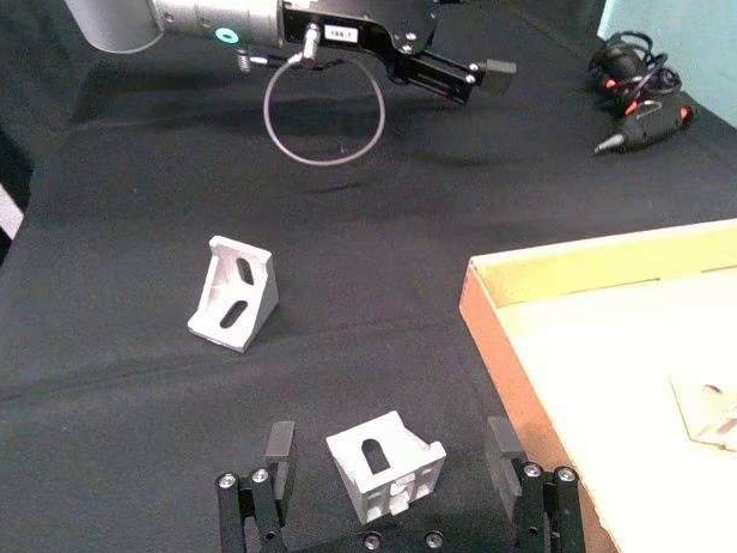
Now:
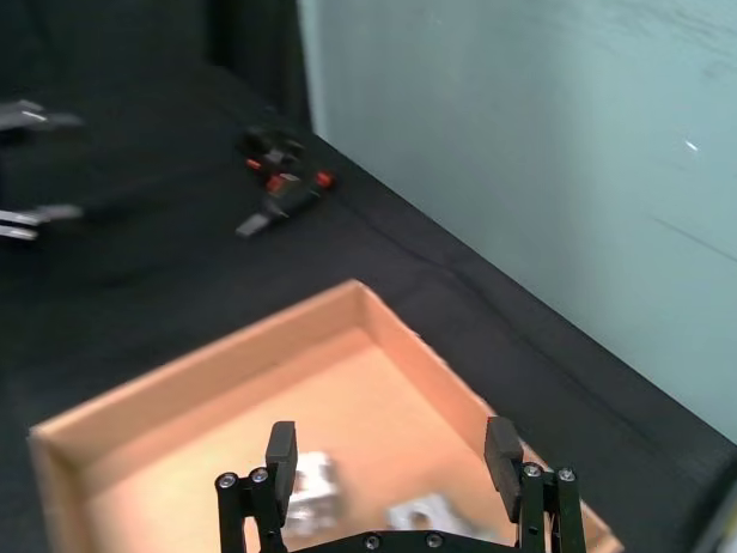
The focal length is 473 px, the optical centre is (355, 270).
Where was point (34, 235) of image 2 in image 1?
[474, 81]
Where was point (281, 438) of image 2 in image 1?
on the gripper
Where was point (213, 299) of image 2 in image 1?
[571, 203]
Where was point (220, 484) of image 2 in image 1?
on the gripper
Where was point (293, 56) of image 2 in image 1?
[588, 0]
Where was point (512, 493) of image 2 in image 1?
on the gripper
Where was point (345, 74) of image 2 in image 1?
[641, 28]
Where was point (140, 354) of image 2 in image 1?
[506, 233]
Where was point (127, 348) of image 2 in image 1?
[492, 224]
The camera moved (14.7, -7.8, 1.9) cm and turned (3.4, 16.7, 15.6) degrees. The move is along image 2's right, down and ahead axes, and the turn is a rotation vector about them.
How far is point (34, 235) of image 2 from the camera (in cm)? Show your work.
Same point in image 1: (474, 81)
Lens distortion: small
With the camera's turn undone = (474, 81) rotated by (-3.4, -16.7, -15.6) degrees = (285, 110)
Disparity in x = 285 − 34 = 251 px
Pixels from centre = 285 − 355 = -70 px
Depth = (focal length × move right − pixels from centre × move ahead) / disparity = (473 × 14.7 − (-70) × 1.9) / 251 = (6953.1 − (-133)) / 251 = 7086.1 / 251 = 28.2 cm
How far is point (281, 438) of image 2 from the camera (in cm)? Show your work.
Same point in image 1: it moves with the camera, so can't triangulate
Estimated depth ≈ 14.9 cm
